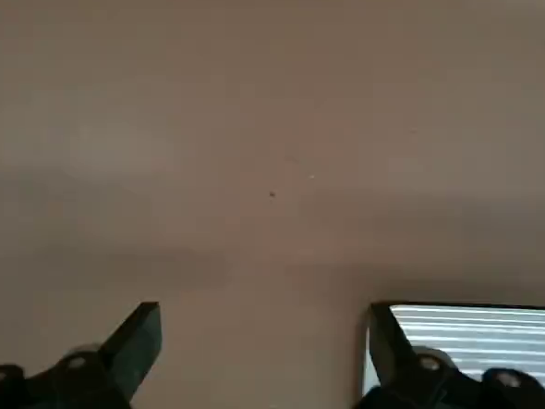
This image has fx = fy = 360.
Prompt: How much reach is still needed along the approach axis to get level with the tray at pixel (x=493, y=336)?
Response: 16 cm

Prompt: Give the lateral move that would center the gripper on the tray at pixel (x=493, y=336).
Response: right 20 cm

